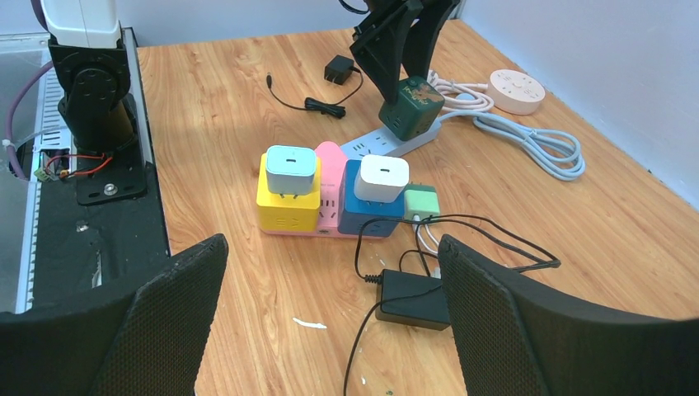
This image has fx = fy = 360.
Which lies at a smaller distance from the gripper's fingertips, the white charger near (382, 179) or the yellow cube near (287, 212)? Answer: white charger
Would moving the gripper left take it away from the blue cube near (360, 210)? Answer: yes
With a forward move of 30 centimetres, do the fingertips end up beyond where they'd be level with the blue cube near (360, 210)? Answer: yes
